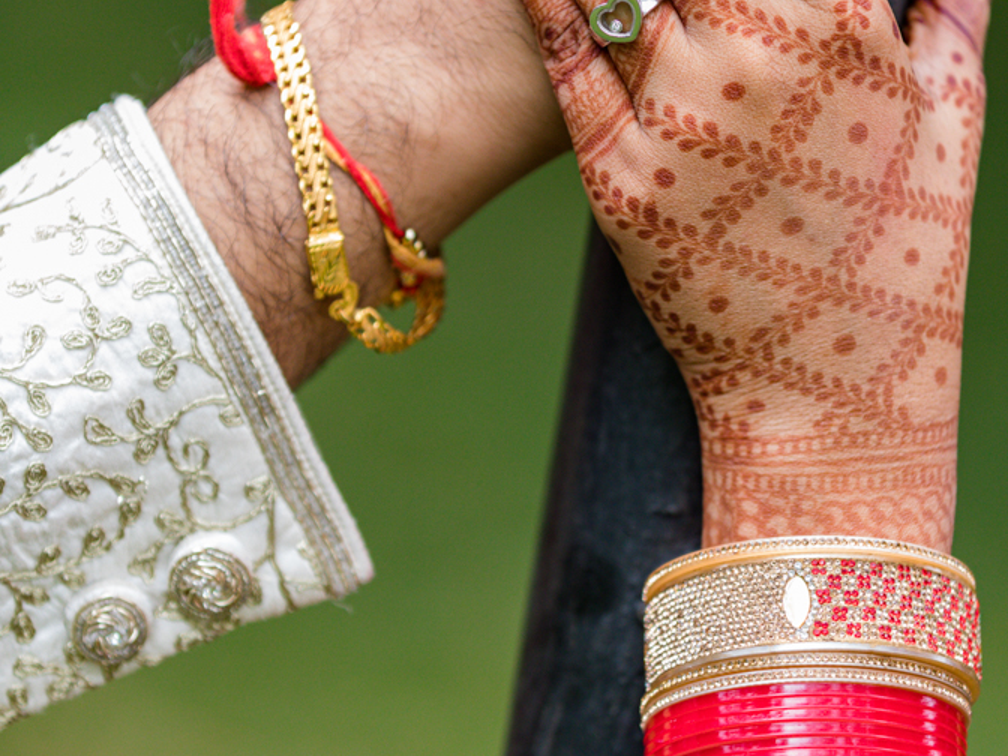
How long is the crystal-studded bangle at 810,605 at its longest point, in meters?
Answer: I'd put the crystal-studded bangle at 810,605 at 0.062 m.
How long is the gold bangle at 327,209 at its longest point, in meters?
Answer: I'd put the gold bangle at 327,209 at 0.076 m.
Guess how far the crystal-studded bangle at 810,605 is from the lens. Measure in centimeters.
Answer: About 41.7 cm from the camera.
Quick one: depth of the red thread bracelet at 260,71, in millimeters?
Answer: 470 mm.
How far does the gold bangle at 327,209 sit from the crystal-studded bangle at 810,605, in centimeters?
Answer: The distance is about 13.2 cm.
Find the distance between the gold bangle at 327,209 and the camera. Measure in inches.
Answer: Maybe 18.3 in.
